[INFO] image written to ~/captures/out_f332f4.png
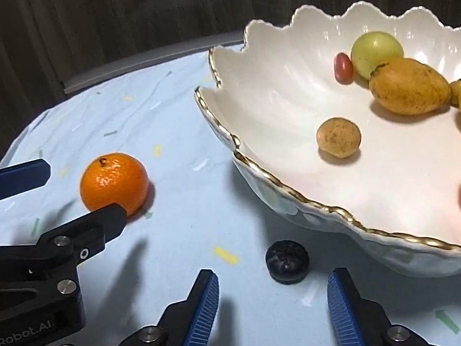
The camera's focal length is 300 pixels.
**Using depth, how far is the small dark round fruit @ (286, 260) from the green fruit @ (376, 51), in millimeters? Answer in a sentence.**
Measured in 3D, the distance from the small dark round fruit @ (286, 260) to the green fruit @ (376, 51) is 191 mm.

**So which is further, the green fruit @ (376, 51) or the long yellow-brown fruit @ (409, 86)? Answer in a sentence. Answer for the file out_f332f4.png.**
Out of the green fruit @ (376, 51) and the long yellow-brown fruit @ (409, 86), the one further from the camera is the green fruit.

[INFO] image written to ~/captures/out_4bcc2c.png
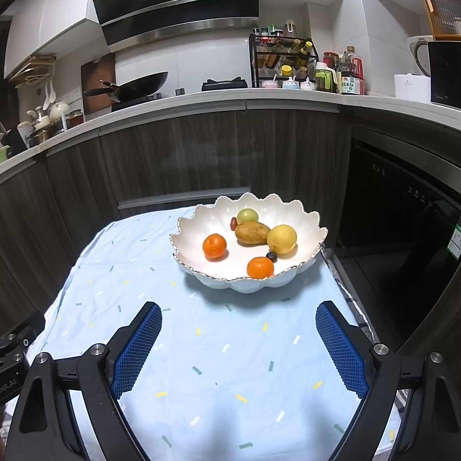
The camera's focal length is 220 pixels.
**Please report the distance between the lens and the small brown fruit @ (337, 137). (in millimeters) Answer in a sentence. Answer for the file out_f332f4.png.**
Looking through the camera, the small brown fruit @ (337, 137) is about 174 mm away.

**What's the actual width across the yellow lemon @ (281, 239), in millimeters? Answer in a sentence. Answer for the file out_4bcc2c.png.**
The width across the yellow lemon @ (281, 239) works out to 57 mm.

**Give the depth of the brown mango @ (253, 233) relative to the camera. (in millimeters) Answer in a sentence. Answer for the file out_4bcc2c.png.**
The brown mango @ (253, 233) appears at a camera distance of 438 mm.

